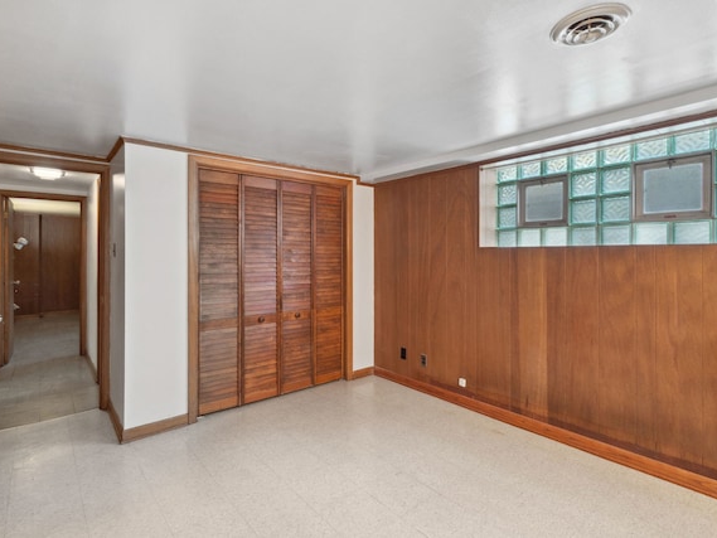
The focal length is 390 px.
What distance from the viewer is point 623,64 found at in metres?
1.82

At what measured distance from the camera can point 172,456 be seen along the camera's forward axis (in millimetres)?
2701

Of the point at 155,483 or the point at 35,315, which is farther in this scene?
the point at 35,315

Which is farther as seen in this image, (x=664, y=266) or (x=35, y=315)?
(x=35, y=315)

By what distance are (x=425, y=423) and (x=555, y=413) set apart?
39.5 inches

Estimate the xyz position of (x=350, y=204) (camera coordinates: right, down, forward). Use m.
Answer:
(-0.08, -0.71, 4.34)

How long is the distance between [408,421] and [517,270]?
1558mm

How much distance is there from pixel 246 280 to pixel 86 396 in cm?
202

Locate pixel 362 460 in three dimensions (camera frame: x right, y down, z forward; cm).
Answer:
(3, 130, 266)

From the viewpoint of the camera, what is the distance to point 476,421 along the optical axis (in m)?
3.31

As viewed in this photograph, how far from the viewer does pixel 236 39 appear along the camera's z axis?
1575mm

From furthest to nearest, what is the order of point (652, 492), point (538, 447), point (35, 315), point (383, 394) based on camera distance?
point (35, 315), point (383, 394), point (538, 447), point (652, 492)

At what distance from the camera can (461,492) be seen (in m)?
2.31

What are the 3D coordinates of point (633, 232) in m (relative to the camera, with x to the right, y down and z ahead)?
(1.86, -0.25, 2.66)

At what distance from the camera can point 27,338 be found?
6.40 meters

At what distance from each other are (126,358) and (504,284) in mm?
3064

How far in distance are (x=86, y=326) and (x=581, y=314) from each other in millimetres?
5852

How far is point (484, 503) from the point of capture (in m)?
2.21

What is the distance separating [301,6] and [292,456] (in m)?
2.60

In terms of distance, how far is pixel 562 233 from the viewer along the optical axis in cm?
305

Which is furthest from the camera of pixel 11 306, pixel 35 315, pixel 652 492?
pixel 35 315

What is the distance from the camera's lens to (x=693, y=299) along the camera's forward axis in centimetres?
239

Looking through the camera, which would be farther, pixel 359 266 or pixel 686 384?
pixel 359 266
